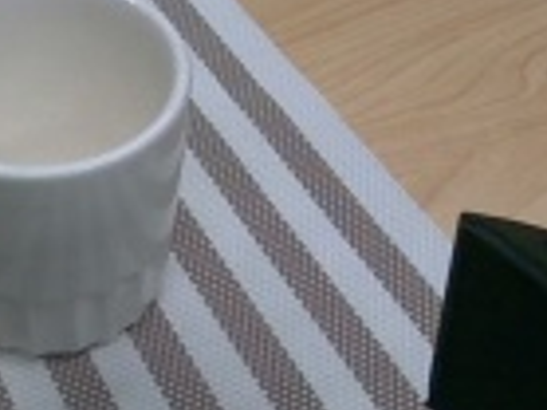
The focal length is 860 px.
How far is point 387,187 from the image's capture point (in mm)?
263

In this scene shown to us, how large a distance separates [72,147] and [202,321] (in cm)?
5.6

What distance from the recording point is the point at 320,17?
12.34 inches

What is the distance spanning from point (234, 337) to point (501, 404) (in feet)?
0.409

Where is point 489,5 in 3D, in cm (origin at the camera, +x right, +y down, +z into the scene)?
(7.2, -6.8, 33.1)

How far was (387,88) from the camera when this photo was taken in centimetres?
29.4

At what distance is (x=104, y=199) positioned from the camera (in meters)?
0.165

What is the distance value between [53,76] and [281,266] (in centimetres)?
7.9

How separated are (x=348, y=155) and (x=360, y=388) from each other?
0.080 meters

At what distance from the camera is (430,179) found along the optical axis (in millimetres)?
269

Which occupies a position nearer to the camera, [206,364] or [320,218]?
[206,364]

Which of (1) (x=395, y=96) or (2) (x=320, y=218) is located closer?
(2) (x=320, y=218)

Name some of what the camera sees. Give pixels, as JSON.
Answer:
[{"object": "small white cup", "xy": [37, 155]}]

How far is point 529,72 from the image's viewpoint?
12.12 inches

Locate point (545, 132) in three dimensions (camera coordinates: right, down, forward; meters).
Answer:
(0.081, -0.021, 0.289)

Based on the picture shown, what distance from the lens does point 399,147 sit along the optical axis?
276mm

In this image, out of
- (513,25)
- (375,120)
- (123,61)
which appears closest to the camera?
(123,61)

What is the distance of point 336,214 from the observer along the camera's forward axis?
9.95 inches
